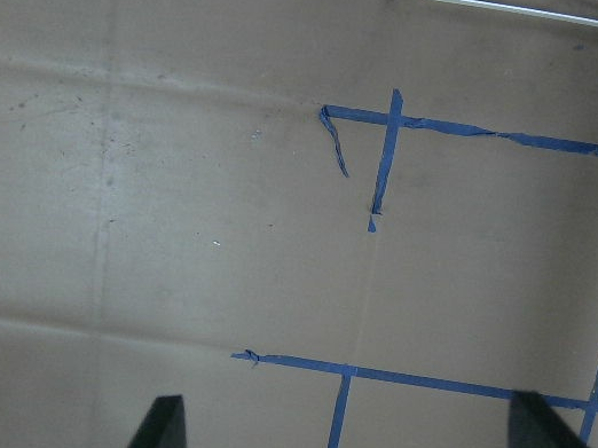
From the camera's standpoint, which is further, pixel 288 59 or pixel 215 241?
pixel 215 241

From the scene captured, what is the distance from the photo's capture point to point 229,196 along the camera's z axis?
48.1 centimetres

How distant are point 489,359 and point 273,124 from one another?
0.982 ft

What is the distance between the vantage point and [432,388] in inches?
20.15

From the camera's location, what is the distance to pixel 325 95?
0.457 meters

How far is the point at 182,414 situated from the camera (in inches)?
5.72

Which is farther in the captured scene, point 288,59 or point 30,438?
point 30,438

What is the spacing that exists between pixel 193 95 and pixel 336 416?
0.333 metres

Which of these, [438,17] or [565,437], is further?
[438,17]

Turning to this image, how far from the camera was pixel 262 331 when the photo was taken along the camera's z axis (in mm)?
507

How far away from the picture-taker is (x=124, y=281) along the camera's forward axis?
50.3cm

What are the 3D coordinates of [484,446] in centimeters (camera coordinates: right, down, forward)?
(18.2, 21.9, 52.2)

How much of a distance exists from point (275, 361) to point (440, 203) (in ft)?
0.709

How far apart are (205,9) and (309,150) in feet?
0.486

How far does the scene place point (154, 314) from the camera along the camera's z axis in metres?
0.509

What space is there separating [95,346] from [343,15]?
384 mm

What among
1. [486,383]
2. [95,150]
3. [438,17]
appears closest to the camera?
[438,17]

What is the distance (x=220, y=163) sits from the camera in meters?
0.474

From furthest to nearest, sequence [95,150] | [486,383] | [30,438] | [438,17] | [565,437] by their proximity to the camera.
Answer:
1. [30,438]
2. [486,383]
3. [95,150]
4. [438,17]
5. [565,437]

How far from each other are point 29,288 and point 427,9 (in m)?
0.442

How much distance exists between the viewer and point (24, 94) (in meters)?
0.469

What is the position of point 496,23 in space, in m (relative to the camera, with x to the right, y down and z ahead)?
(0.166, -0.169, 0.438)

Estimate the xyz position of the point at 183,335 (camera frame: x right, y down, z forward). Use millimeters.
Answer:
(-110, 106, 512)
